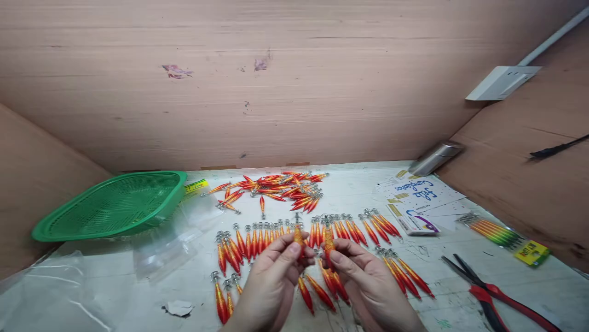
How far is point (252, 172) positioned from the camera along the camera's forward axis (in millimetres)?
568

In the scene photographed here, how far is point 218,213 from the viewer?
1.444 feet

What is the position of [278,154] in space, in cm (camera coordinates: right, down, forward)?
(-3.9, -5.4, 49.6)

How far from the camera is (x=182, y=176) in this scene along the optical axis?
481 mm

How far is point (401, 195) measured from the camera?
1.638 ft

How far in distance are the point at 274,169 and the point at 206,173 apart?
26.5 cm

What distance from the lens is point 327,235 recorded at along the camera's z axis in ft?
0.668

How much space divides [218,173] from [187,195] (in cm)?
14.2

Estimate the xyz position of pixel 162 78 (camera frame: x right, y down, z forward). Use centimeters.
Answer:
(-25.7, -23.6, 29.1)

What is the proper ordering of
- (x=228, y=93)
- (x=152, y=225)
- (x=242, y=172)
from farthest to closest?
(x=242, y=172) → (x=152, y=225) → (x=228, y=93)

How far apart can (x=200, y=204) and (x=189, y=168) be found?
183 millimetres

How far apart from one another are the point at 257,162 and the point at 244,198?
0.559 feet

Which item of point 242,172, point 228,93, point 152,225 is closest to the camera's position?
point 228,93

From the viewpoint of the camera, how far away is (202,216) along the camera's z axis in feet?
1.419

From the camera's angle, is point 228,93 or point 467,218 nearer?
point 228,93

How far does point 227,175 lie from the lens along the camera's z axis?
56.9cm

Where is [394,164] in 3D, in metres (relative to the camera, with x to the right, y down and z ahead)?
(0.459, -0.014, 0.635)

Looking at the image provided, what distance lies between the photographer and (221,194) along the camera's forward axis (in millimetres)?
498

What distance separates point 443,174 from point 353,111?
0.503 metres

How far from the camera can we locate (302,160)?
52.9 cm

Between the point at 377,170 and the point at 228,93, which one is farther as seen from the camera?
the point at 377,170

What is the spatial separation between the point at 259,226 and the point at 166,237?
0.248 m
